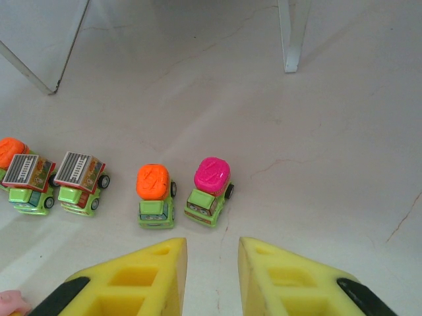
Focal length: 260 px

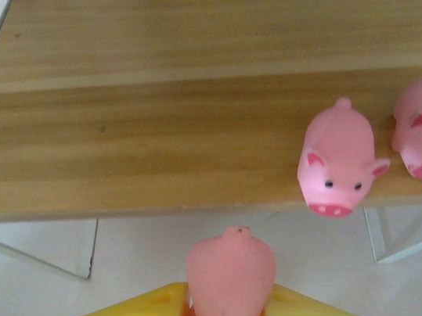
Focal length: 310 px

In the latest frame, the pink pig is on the right.
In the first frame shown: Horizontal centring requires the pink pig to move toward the right.
